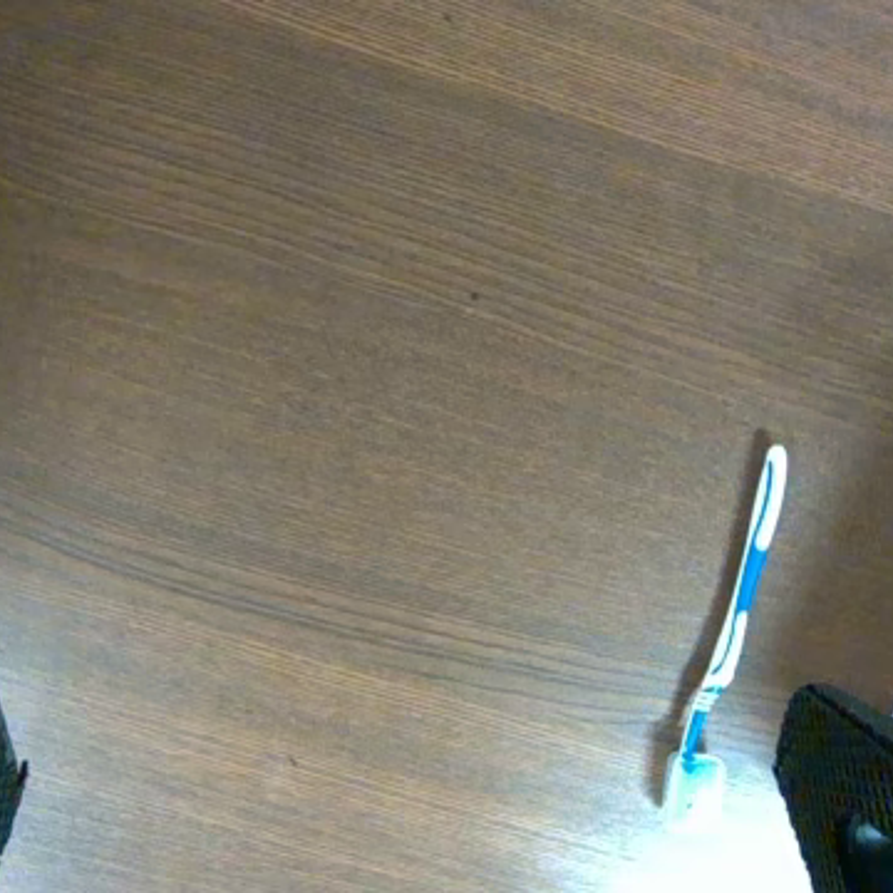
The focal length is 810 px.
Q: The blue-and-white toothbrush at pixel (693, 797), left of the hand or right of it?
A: right
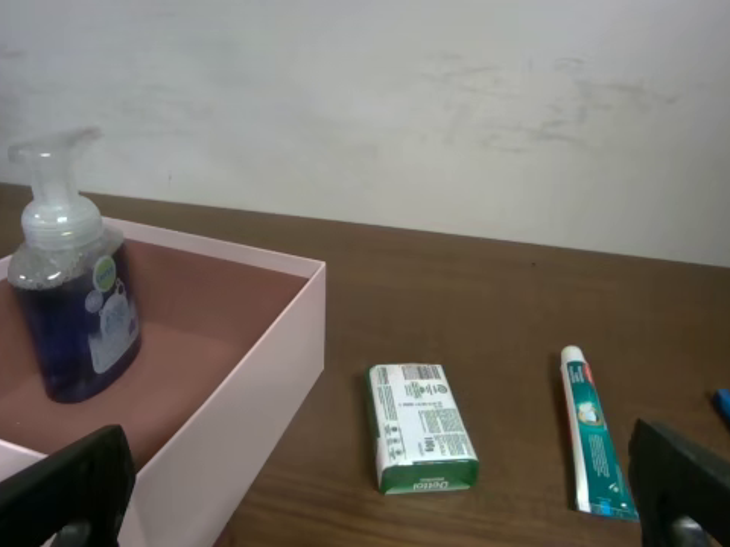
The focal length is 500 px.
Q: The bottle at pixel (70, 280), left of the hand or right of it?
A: left
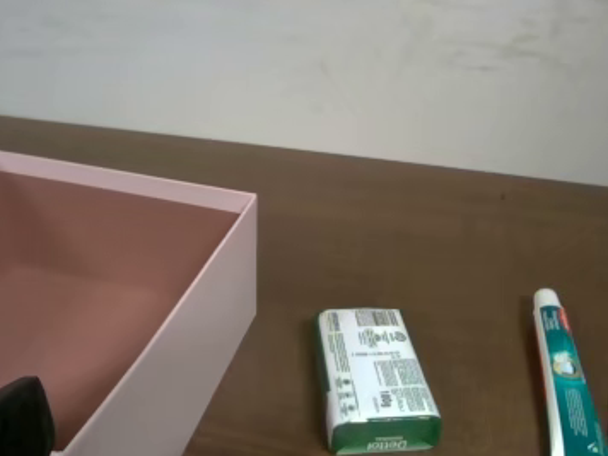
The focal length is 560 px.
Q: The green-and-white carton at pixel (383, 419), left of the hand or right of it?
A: right
